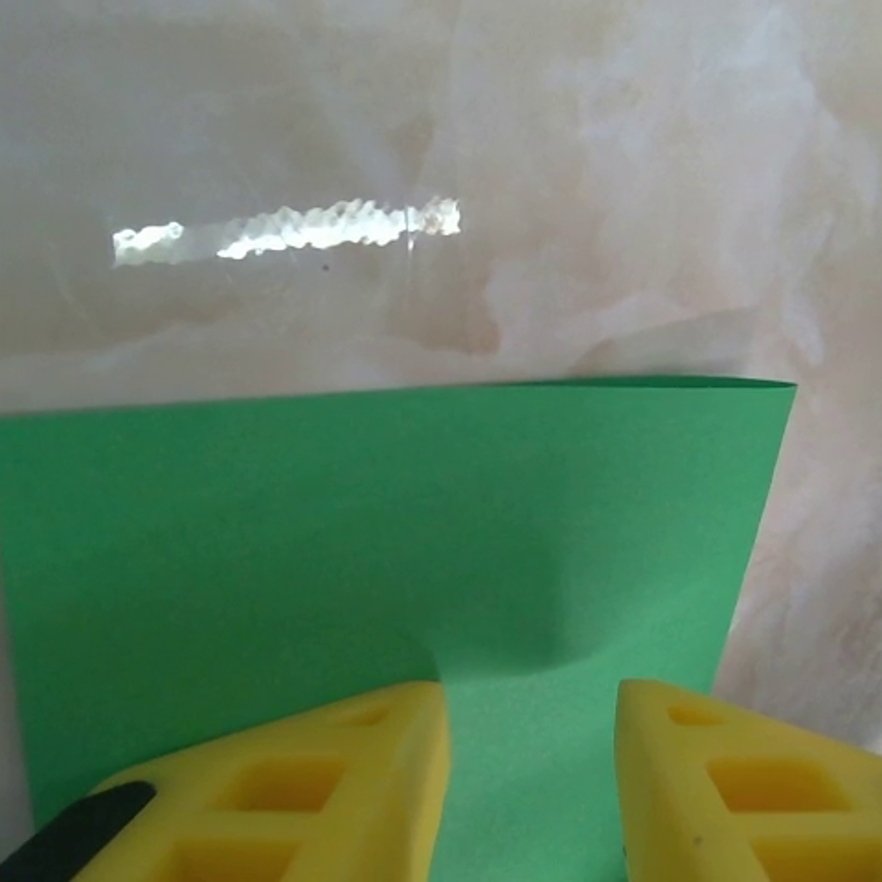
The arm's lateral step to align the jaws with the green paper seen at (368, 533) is 17 mm to the left.
